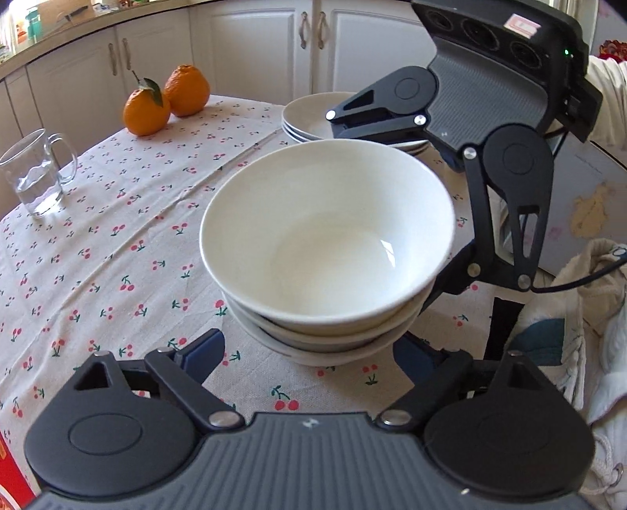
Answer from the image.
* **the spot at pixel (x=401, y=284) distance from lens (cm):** 12.6
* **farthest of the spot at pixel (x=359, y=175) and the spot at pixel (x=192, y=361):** spot at pixel (x=359, y=175)
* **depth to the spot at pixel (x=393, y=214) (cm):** 13.8
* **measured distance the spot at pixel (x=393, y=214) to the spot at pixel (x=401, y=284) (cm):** 3.6
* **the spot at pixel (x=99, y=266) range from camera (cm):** 20.8
